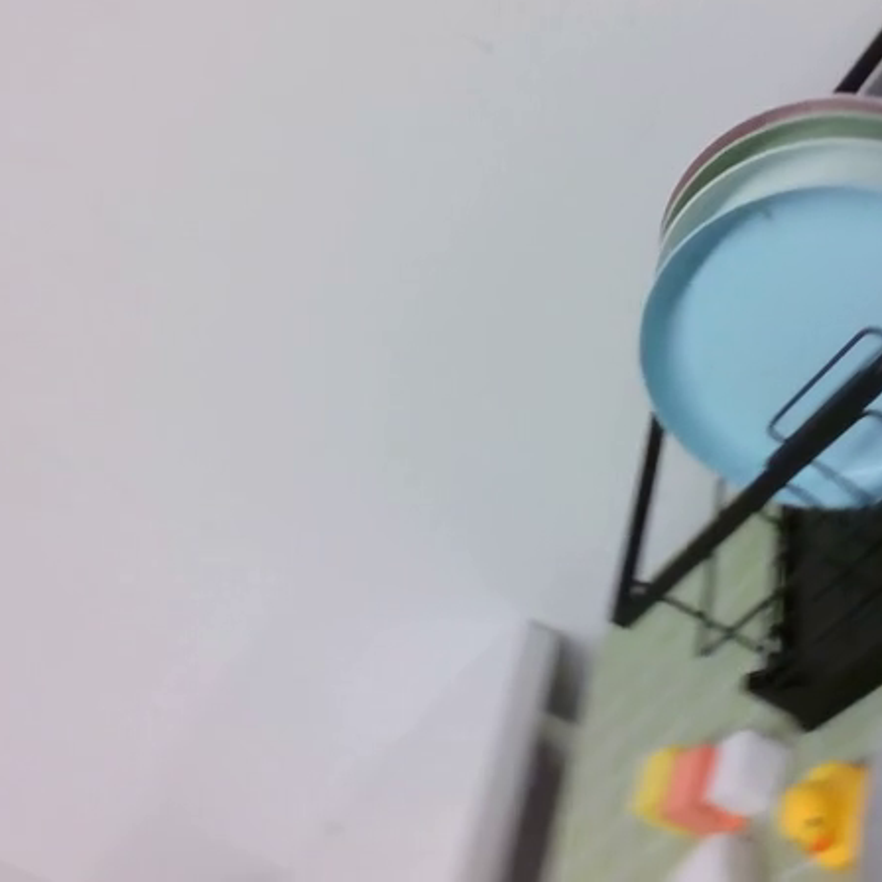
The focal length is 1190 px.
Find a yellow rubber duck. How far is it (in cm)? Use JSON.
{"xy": [819, 812], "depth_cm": 53.5}
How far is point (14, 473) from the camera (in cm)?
98.6
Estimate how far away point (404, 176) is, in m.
0.765
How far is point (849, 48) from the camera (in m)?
0.679
